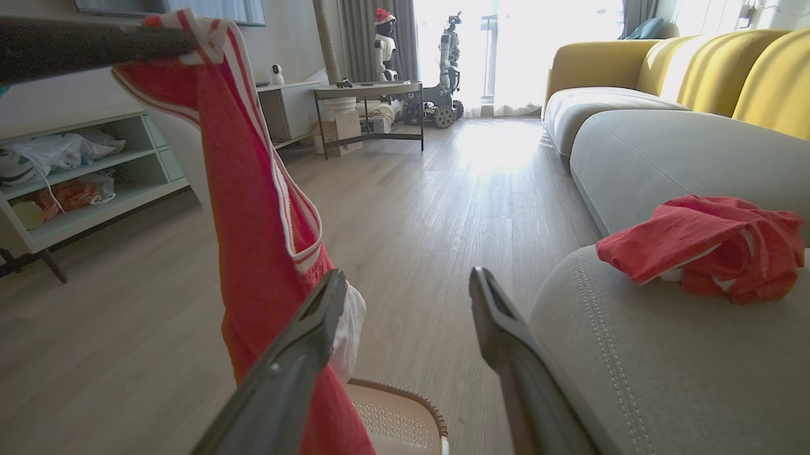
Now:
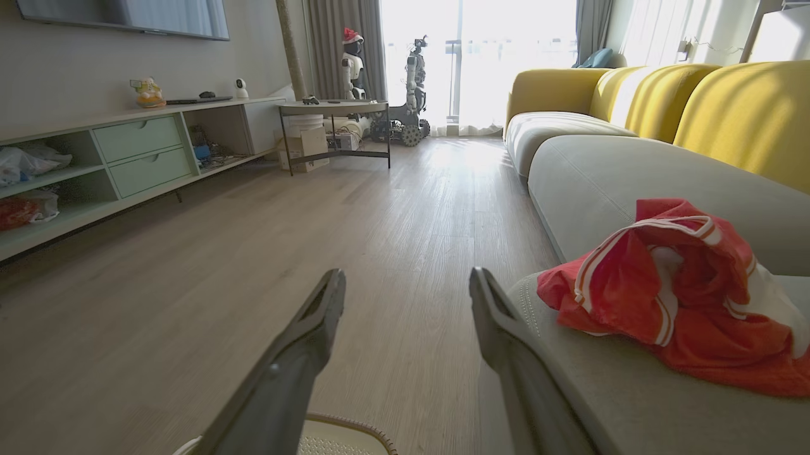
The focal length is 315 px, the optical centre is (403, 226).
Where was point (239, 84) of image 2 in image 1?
[275, 70]
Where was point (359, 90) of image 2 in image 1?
[392, 71]
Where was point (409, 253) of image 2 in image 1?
[444, 234]
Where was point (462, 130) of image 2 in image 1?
[497, 110]
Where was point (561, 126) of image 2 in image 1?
[607, 101]
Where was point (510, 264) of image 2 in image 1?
[551, 245]
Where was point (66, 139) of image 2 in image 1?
[119, 125]
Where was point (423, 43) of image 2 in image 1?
[457, 20]
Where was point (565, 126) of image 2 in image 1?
[611, 101]
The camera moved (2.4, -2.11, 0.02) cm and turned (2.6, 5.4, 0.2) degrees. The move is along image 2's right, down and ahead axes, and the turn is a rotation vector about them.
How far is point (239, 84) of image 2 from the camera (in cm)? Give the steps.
In image 1: (275, 70)
Lens distortion: small
With the camera's turn undone = (275, 70) rotated by (-2.6, -5.4, -0.2) degrees = (242, 82)
Disparity in x = 242 − 239 = 3 px, too small to triangulate
Estimated depth ≈ 235.1 cm
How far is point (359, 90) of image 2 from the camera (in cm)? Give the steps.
In image 1: (392, 71)
Lens distortion: small
With the camera's turn undone = (392, 71) rotated by (-2.6, -5.4, -0.2) degrees = (362, 87)
Disparity in x = 362 − 359 = 3 px, too small to triangulate
Estimated depth ≈ 341.1 cm
